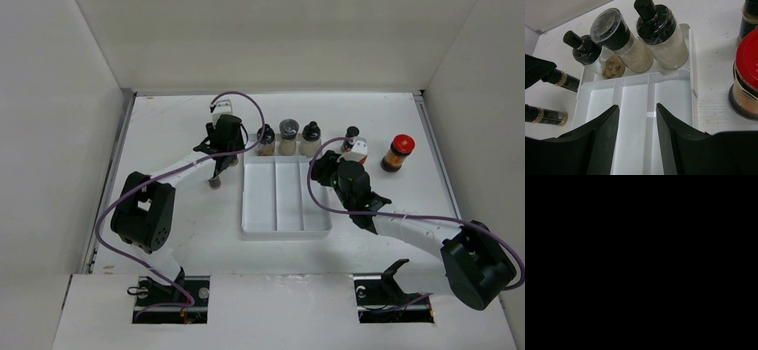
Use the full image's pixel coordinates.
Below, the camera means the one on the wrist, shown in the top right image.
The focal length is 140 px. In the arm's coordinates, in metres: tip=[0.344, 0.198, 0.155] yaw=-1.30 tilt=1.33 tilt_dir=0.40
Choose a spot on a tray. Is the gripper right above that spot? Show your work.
Tray: pixel (598, 105)
Where the gripper would land: (674, 126)
Gap right in the image ≈ -0.182 m
Gap up in the image ≈ 0.065 m
Image right, in the arm's axes = (cos(yaw), sin(yaw)) = (cos(-1.30), sin(-1.30)) = (0.267, -0.964)
Image up, in the arm's axes = (-sin(yaw), cos(yaw)) = (0.964, 0.267)
Move = gap right * image right + gap up * image up = -0.182 * (0.267, -0.964) + 0.065 * (0.964, 0.267) = (0.014, 0.193) m
Target = tip + move = (0.344, 0.198) + (0.014, 0.193) = (0.358, 0.391) m
Length of the move = sqrt(0.014^2 + 0.193^2) = 0.194 m
Lined up (within 0.02 m)? 0.194 >= 0.02, so no
